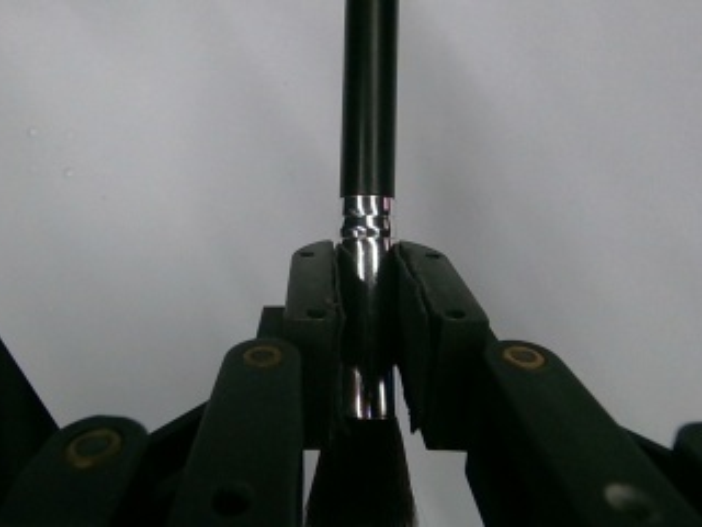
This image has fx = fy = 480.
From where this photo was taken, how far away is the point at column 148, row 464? 5.6 centimeters
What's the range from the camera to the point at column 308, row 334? 7.3 centimeters
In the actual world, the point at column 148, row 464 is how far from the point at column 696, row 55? 23.2 centimeters
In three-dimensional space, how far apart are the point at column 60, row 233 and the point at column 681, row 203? 23.9 centimeters
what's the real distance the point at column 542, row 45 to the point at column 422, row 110 5.4 centimeters
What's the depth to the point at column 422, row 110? 18.6 centimeters
